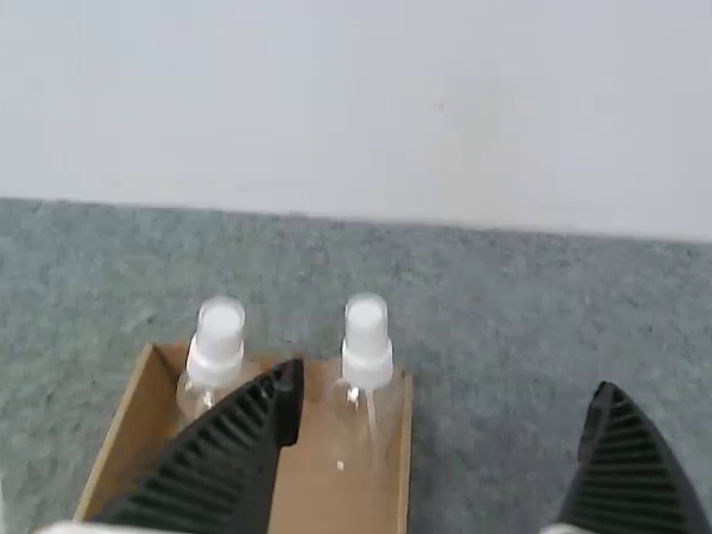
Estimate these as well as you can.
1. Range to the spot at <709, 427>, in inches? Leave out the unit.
16.3
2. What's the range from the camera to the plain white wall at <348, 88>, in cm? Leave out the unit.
46.0
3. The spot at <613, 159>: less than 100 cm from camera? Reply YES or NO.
YES.
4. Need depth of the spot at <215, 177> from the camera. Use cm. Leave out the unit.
53.0
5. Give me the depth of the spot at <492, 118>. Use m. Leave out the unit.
0.481
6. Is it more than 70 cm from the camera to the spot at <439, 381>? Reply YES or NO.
NO.
